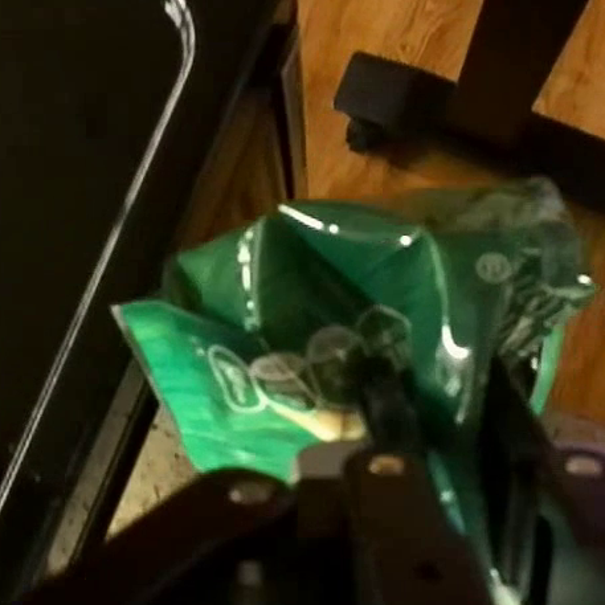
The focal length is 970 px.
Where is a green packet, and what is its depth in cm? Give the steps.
Location: (429, 278)
Endpoints: (168, 268), (552, 375)
Span in the image = sqrt((552 - 168)^2 + (375 - 268)^2) = 399 px
Physical span ≈ 7.2 cm
Distance from the camera = focal length * physical span / span in the image = 970 * 7.2 / 399 = 17.5 cm
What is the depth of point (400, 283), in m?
0.165
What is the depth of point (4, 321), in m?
0.305
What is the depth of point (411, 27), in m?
1.240
